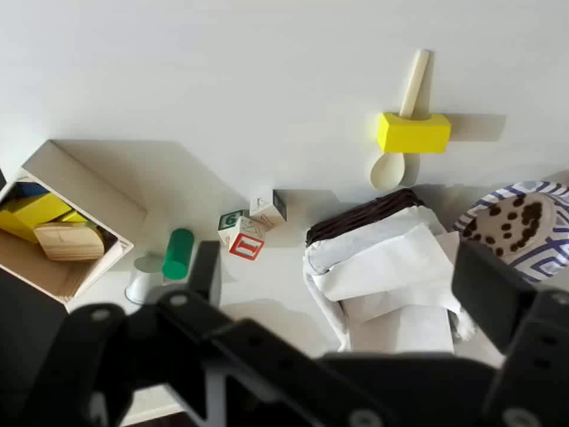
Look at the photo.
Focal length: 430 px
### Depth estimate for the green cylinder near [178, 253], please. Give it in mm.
approx. 494 millimetres

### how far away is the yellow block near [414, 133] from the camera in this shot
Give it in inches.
approx. 16.9 inches

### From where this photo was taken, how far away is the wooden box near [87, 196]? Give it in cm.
approx. 44.8 centimetres

